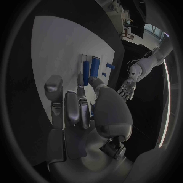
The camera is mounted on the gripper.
From the viewpoint of this photo, the point at (113, 72) is 407 mm away.
The distance from the camera to the block at (95, 67) is 155 mm.
Checking the point at (112, 38) against the point at (65, 37), the farther from the camera turns out to be the point at (112, 38).
Of the two, the point at (99, 53) and the point at (77, 36), the farther is the point at (99, 53).
The distance from the camera to the point at (50, 101) is 111 mm.
